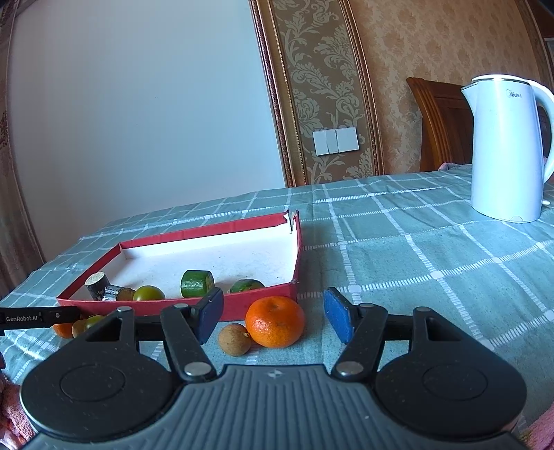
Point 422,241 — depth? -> approx. 11.3 in
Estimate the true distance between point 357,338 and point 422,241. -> approx. 10.7 in
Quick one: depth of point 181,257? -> approx. 14.7 in
